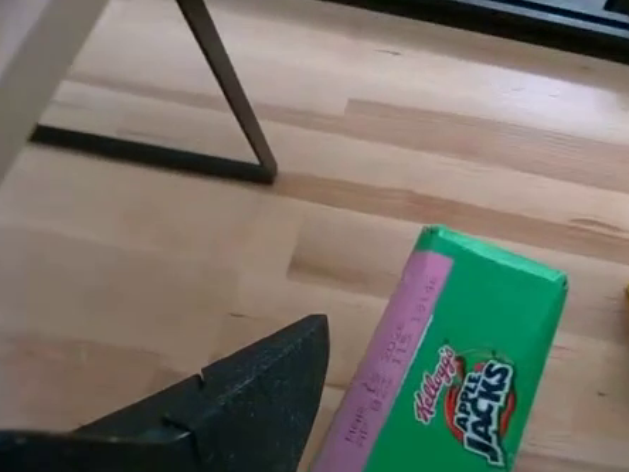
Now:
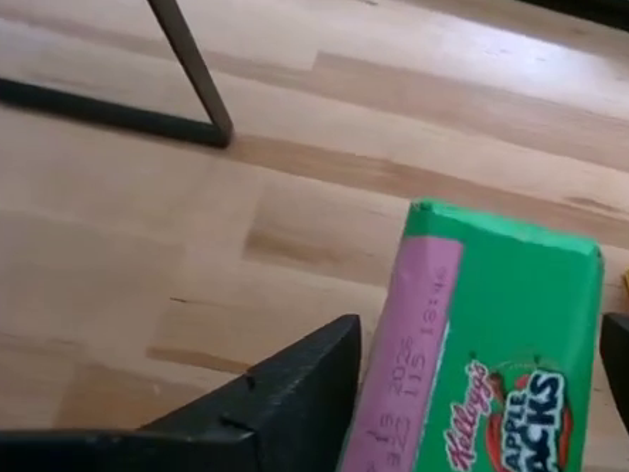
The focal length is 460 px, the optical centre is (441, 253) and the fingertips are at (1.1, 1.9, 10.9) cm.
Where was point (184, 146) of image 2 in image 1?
[237, 184]
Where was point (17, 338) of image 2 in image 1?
[107, 347]
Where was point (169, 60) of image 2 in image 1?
[225, 112]
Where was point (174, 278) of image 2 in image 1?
[230, 296]
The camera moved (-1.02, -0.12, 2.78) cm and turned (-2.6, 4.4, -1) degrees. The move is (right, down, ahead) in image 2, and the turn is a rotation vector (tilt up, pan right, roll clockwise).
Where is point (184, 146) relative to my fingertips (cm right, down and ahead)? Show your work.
Same point in image 1: (237, 184)
Lens distortion: small
Without the rotation = (237, 184) rotated by (2.6, -4.4, 1) degrees = (193, 155)
Disparity in x = 193 - 184 = 9 px, too small to triangulate
Estimated depth ~ 20.7 cm
Right of the camera = (x - centre x) * depth / focal length = (184 - 441) * 20.7 / 460 = -11.6 cm
Down from the camera = (y - centre y) * depth / focal length = (146 - 253) * 20.7 / 460 = -4.8 cm
Offset = (right, down, depth) - fingertips = (-11.6, -4.8, 20.7) - (1.1, 1.9, 10.9) = (-12.7, -6.7, 9.8) cm
Would the fingertips close on that exact spot? no
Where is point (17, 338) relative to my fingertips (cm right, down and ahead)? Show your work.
Same point in image 1: (107, 347)
Lens distortion: small
Without the rotation = (107, 347) rotated by (2.6, -4.4, 1) degrees = (51, 324)
Disparity in x = 51 - 17 = 34 px
Pixels from centre = 51 - 441 = -390 px
Depth = (focal length * move right - pixels from centre * move ahead) / disparity = (460 * (-1.02) - (-390) * 2.78) / 34 = (-469.2 - (-1084.2)) / 34 = 615 / 34 = 18.1 cm
Right of the camera ~ -16.9 cm
Down from the camera ~ 3.4 cm
Offset = (right, down, depth) - fingertips = (-16.9, 3.4, 18.1) - (1.1, 1.9, 10.9) = (-18.0, 1.5, 7.2) cm
Would the fingertips close on that exact spot? no
